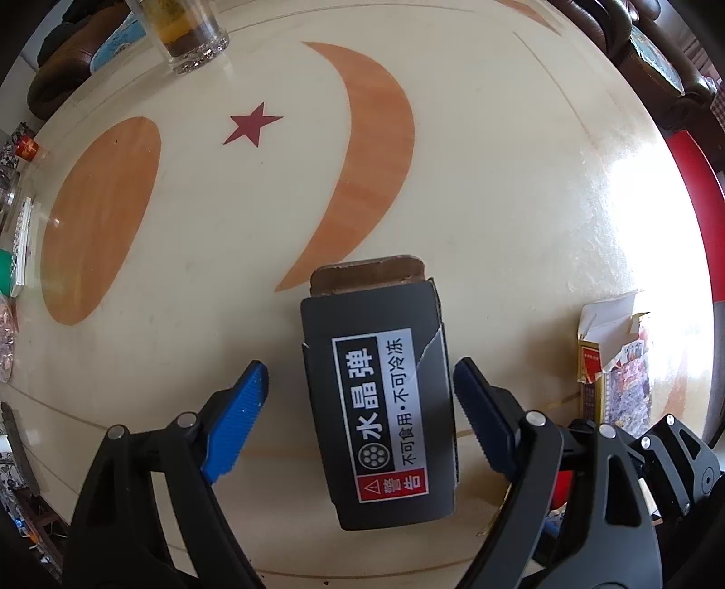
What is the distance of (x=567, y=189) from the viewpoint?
5.09 inches

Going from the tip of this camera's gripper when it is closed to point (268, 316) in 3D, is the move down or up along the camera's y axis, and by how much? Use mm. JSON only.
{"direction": "up", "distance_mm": 23}

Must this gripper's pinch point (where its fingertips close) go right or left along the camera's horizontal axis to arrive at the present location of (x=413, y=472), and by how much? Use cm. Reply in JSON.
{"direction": "right", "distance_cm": 1.9}

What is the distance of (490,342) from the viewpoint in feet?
0.391

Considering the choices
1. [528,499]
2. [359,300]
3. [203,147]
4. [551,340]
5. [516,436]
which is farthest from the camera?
[203,147]

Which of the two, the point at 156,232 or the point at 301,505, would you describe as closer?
the point at 301,505

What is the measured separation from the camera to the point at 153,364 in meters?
0.121

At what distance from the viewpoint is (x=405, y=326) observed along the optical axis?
3.65 inches

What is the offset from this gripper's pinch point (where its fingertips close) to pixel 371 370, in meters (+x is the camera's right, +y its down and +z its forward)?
(0.003, -0.008, -0.038)

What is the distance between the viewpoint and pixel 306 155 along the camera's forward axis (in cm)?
13.4

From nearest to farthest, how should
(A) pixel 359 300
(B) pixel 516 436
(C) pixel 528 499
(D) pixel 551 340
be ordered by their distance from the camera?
1. (C) pixel 528 499
2. (B) pixel 516 436
3. (A) pixel 359 300
4. (D) pixel 551 340

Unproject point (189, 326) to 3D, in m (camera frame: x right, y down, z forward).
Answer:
(-0.089, 0.018, 0.123)

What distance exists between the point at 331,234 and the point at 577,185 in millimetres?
157

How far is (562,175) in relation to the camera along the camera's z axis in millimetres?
131

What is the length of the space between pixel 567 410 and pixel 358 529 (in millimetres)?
123

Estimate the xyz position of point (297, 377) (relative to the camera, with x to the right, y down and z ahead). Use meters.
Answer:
(-0.029, 0.039, 0.119)

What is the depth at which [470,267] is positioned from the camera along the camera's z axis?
4.89 inches

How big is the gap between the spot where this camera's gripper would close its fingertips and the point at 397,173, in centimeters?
9.6

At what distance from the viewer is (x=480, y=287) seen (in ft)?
0.403

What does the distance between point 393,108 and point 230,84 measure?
0.125 metres

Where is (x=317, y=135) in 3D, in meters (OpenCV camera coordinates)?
(-0.025, -0.087, 0.136)

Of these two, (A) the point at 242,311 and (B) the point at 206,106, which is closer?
(A) the point at 242,311

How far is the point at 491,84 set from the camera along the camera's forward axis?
0.141 metres

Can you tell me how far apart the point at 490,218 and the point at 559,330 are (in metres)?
0.070

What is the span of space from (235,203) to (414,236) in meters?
0.093

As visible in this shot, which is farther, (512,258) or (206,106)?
(206,106)

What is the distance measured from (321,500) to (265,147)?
0.191m
